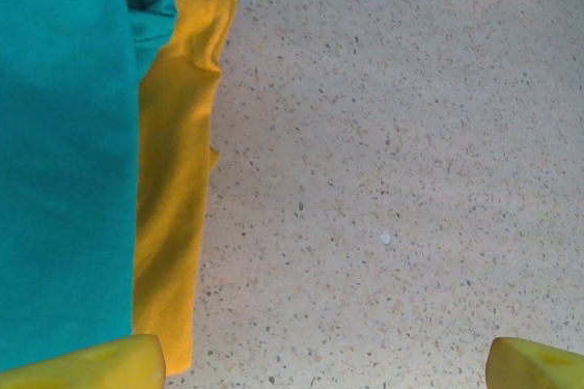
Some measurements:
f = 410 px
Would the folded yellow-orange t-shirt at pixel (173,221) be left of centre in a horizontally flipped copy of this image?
no

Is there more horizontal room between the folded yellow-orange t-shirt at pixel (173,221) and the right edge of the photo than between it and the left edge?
yes

